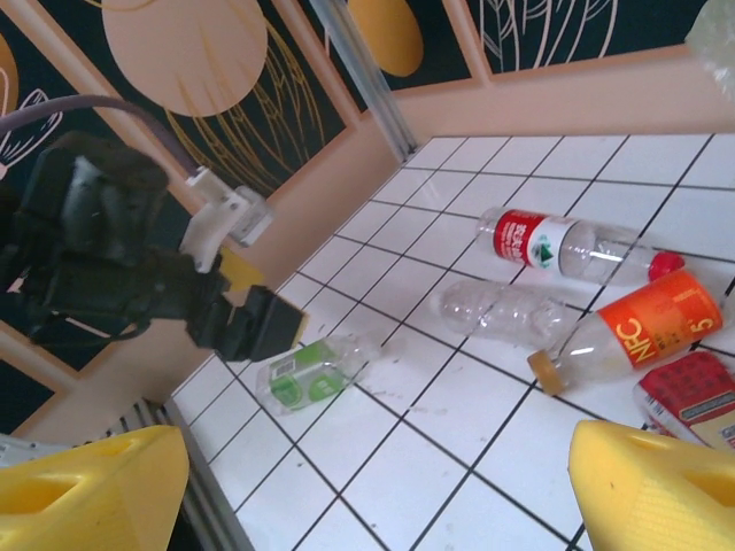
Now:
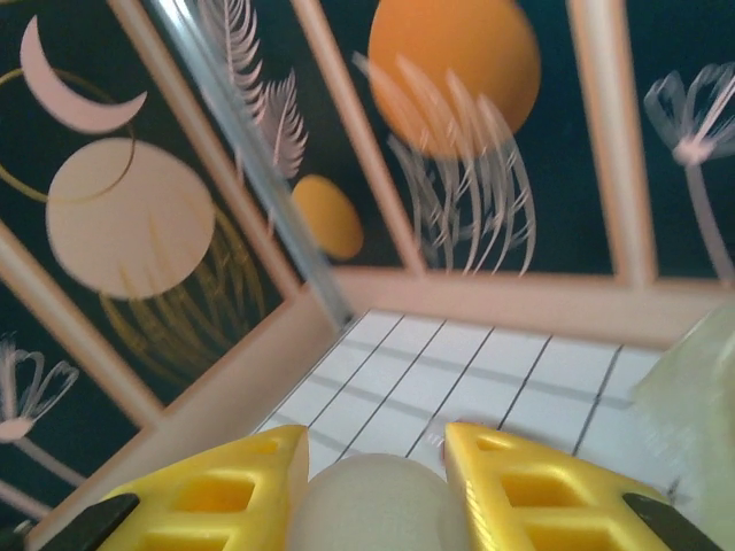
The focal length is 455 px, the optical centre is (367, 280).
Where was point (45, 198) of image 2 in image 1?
[99, 3]
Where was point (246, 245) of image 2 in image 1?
[302, 64]
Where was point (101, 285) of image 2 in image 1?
[164, 101]
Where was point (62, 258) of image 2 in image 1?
[123, 69]
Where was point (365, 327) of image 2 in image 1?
[427, 153]
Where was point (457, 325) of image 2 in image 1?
[525, 138]
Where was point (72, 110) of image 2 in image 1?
out of view
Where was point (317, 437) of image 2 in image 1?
[375, 249]
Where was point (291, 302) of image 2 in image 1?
[351, 130]
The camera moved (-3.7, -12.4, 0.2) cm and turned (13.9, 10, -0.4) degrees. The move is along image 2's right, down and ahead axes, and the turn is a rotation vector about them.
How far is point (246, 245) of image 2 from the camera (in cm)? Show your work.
Match in image 1: (302, 64)
Lens distortion: small
Corrected for the turn = (302, 64) rotated by (-13.9, -10, 0.4) degrees = (228, 181)
Parallax in y = 181 − 245 = -64 px
Pixels from centre = 181 − 280 = -99 px
Depth = (focal length × move down − pixels from centre × move ahead) / parallax = (455 × (-12.4) − (-99) × 0.2) / (-64) = (-5642 − (-19.8)) / (-64) = -5622.2 / (-64) = 87.8 cm
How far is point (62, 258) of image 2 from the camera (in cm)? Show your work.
Match in image 1: (123, 69)
Lens distortion: small
Corrected for the turn = (123, 69) rotated by (-13.9, -10, 0.4) degrees = (37, 174)
Parallax in y = 174 − 258 = -84 px
Pixels from centre = 174 − 280 = -106 px
Depth = (focal length × move down − pixels from centre × move ahead) / parallax = (455 × (-12.4) − (-106) × 0.2) / (-84) = (-5642 − (-21.2)) / (-84) = -5620.8 / (-84) = 66.9 cm
